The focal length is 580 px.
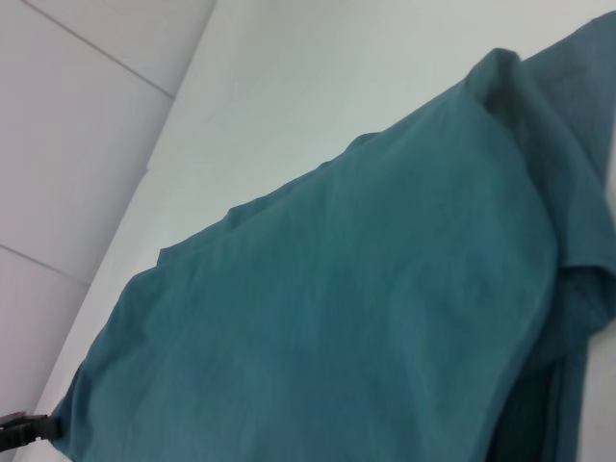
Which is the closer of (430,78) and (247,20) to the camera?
(430,78)

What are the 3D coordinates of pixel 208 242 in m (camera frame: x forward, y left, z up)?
(0.562, 0.101, -0.007)

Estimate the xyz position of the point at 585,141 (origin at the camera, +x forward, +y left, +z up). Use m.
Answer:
(0.248, -0.115, 0.039)

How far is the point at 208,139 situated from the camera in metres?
0.797

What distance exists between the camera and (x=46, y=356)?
3.037 feet

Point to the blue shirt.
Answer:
(365, 307)

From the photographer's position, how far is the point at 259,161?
0.592 metres

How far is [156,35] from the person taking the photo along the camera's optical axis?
116.6 cm

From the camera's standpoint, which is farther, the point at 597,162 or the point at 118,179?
the point at 118,179

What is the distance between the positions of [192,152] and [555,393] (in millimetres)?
694

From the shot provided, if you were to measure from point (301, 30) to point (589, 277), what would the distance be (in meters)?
0.543

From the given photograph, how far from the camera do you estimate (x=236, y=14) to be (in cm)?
103.7

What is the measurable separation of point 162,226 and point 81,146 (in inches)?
13.96

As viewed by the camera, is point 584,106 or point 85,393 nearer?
point 584,106

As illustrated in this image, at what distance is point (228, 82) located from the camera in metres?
0.852

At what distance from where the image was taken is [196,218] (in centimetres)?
67.1

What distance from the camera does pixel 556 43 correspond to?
0.292 meters

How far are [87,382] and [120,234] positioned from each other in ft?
1.438
